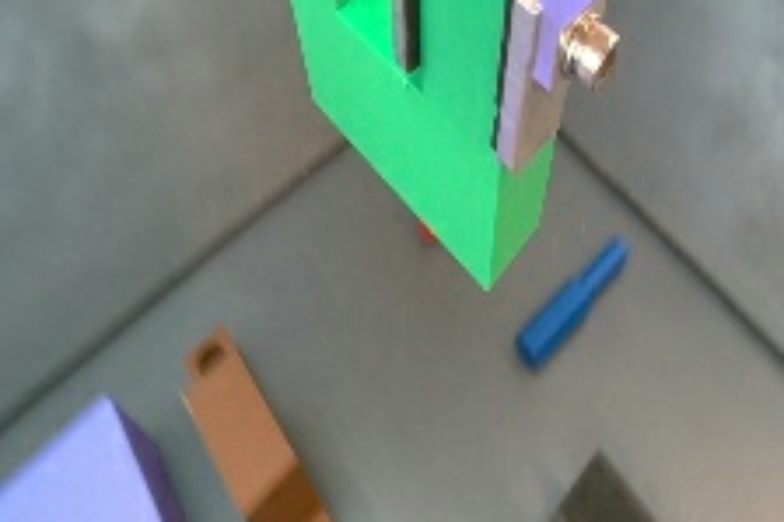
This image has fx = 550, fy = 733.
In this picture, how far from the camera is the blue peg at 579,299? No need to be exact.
Around 38 centimeters.
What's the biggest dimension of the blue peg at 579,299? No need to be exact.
Around 10 centimeters.
